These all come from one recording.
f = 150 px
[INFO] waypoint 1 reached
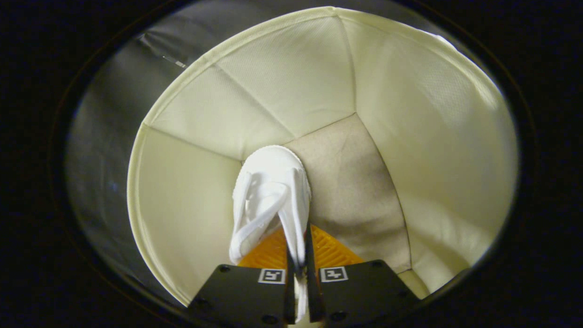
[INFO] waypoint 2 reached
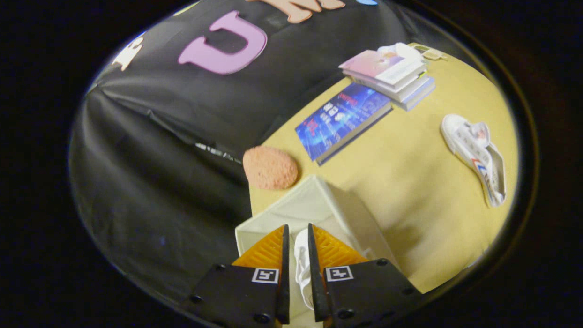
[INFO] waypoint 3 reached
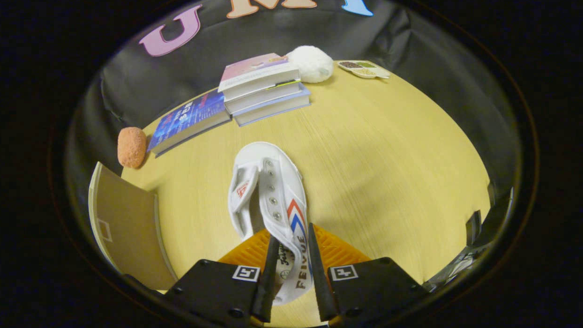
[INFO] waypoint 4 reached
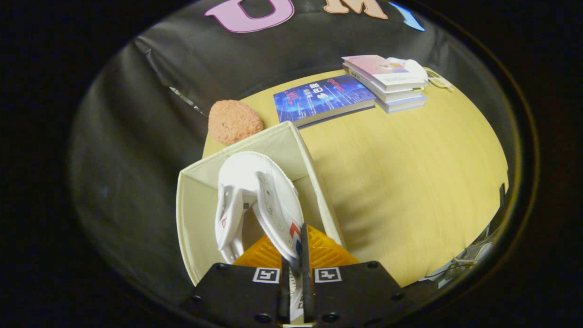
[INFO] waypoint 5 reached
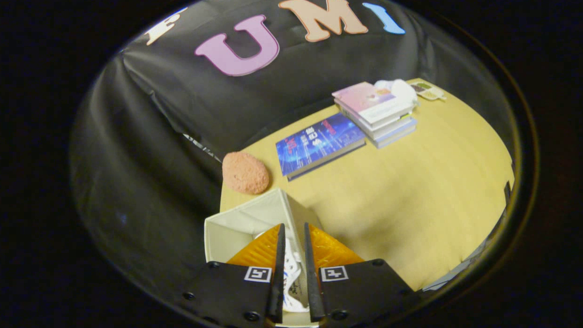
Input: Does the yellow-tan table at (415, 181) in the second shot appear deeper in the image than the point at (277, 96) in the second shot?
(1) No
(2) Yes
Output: 1
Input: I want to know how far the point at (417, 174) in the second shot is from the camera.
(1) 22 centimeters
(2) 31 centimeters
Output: 1
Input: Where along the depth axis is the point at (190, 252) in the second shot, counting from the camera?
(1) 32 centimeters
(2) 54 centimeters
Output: 1
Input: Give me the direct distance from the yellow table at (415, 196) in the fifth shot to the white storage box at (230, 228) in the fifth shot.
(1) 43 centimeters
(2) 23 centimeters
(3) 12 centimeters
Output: 1
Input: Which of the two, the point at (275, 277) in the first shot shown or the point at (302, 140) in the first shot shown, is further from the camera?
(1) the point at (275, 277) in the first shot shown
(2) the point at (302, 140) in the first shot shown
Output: 2
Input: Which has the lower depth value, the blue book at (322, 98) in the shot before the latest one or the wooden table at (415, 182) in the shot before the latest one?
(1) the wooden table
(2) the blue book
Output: 1
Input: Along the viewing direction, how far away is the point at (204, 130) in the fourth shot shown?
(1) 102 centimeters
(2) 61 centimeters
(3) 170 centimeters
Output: 2
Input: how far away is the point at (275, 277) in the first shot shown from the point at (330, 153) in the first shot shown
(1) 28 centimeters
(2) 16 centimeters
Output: 2
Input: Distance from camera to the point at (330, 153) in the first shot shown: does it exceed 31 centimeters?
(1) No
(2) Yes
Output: 1
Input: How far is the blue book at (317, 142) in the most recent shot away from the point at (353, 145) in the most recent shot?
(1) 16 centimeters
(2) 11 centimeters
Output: 2
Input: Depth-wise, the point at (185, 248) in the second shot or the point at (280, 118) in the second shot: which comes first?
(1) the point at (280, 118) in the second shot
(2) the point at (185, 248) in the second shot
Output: 2
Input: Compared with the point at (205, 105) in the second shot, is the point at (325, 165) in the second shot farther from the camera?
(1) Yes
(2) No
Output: 2
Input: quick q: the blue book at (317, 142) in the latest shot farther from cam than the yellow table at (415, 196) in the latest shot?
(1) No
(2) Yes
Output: 2
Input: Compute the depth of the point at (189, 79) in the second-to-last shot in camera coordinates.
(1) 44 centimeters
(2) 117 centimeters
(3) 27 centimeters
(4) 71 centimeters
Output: 1
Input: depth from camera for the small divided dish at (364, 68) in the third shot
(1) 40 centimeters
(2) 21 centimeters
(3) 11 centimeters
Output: 1
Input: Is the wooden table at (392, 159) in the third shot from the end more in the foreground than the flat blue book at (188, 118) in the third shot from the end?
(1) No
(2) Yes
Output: 2
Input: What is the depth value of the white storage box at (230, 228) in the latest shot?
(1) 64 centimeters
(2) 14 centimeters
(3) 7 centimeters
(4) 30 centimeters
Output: 4
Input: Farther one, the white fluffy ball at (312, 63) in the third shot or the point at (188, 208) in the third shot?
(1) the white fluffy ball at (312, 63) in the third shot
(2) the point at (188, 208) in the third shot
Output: 1
